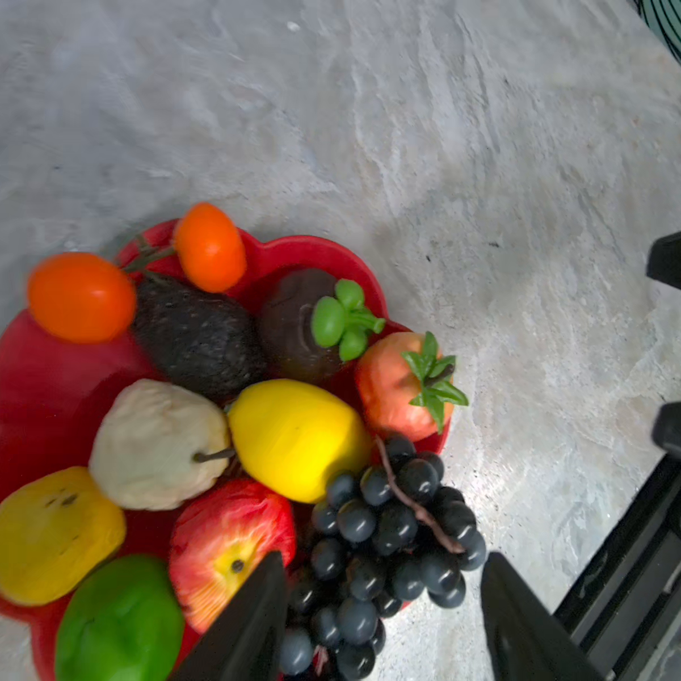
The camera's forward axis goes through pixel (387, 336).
Query: Using a camera-centered coordinate system with x right, y down, z forward, where is the yellow lemon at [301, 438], in millimetres?
Result: (-43, 45, 201)
